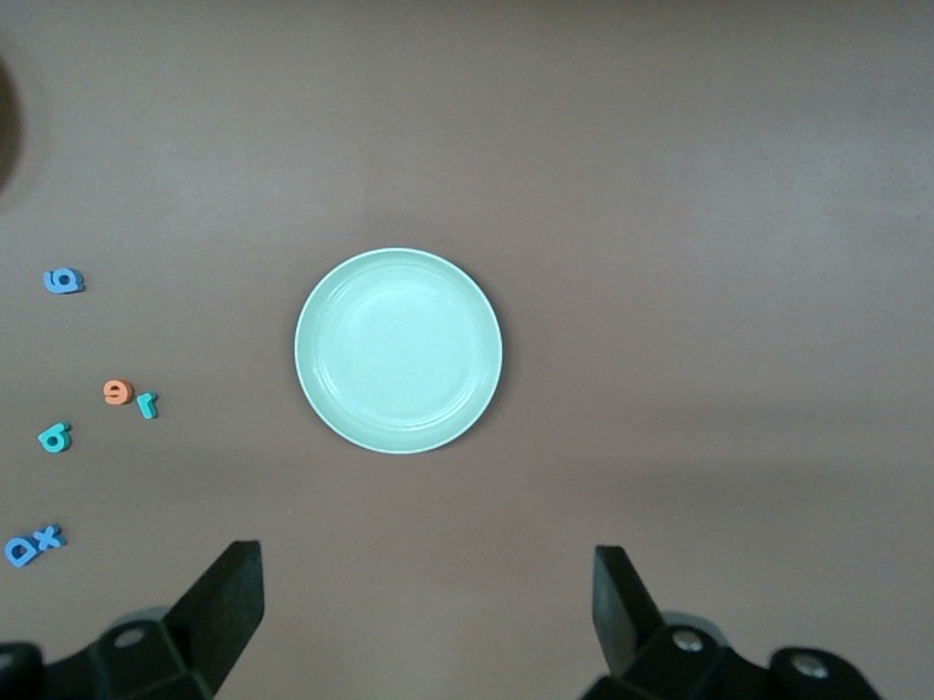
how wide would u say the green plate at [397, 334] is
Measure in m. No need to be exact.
0.20 meters.
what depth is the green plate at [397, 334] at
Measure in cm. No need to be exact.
56 centimeters.
